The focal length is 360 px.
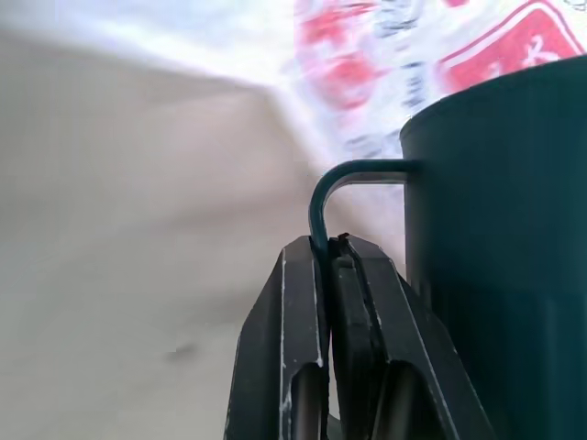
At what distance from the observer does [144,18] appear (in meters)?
0.181

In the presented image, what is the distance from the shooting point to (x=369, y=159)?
92 millimetres

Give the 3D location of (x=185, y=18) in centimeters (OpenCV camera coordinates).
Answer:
(-5.3, -10.4, 18.6)

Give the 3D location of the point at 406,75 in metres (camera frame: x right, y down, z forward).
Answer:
(0.064, -0.078, 0.195)

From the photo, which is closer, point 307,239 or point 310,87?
point 307,239

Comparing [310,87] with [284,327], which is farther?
[310,87]

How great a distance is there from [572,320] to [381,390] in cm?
4.0

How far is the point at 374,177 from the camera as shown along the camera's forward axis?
9.2 cm

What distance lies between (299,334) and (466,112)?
0.060m

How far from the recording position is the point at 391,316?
62 millimetres

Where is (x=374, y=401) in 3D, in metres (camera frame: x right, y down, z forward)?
(0.014, 0.031, 0.060)

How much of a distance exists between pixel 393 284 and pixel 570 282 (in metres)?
0.033

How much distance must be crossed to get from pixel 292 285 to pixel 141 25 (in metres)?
0.172

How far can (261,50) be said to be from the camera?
18.9 cm

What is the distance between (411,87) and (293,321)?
6.71 inches

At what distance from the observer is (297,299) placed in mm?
66

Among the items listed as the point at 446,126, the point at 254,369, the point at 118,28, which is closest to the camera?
the point at 254,369

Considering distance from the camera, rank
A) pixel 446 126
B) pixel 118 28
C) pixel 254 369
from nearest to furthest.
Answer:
1. pixel 254 369
2. pixel 446 126
3. pixel 118 28

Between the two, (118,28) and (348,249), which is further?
(118,28)

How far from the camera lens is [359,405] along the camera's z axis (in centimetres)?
6.2

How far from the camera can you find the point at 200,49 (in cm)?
18.2

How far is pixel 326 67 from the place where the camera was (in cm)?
19.2

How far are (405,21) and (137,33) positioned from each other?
0.481ft
